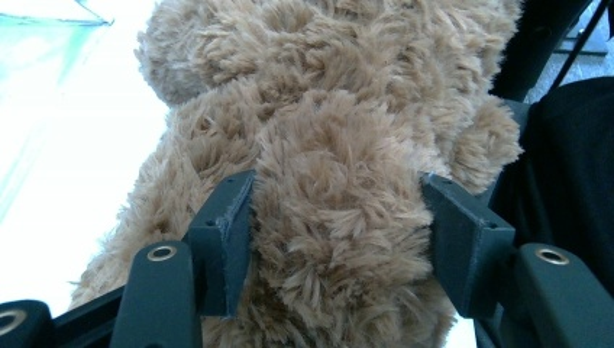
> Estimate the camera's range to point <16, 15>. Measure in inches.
11.2 in
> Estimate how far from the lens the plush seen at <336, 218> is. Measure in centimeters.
8.4 cm
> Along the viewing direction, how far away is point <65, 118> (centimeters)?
23.7 cm
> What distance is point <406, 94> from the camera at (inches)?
3.9 in
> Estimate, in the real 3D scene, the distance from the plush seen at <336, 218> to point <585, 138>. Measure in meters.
0.281 m
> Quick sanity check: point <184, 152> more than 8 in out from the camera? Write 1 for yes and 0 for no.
0
